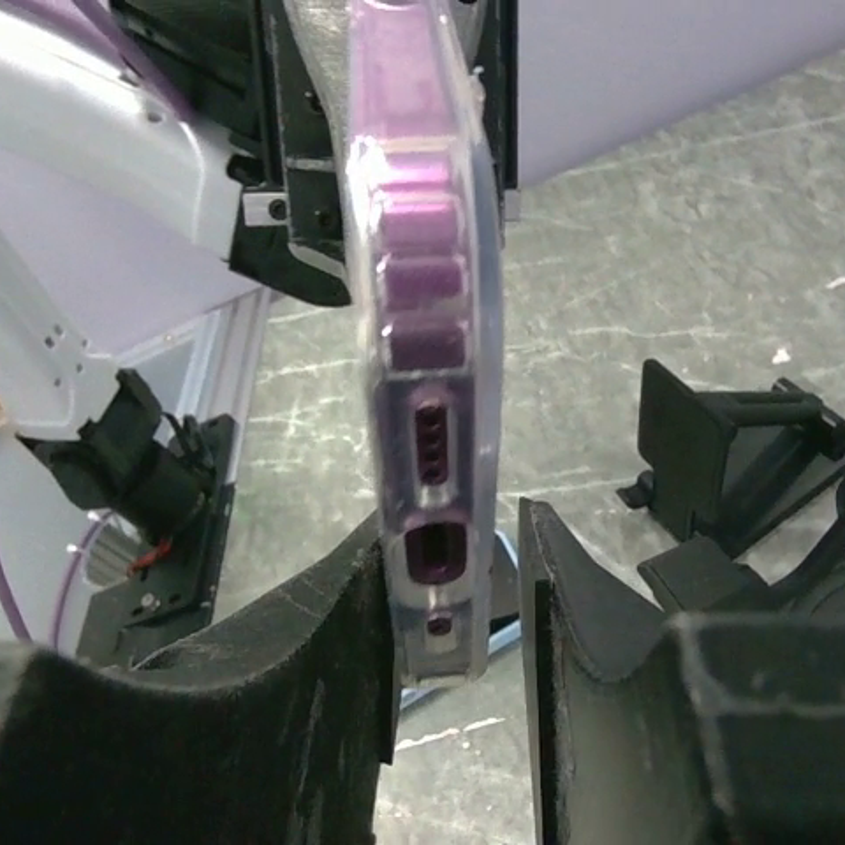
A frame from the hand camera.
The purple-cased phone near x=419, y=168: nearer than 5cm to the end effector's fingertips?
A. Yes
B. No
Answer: B
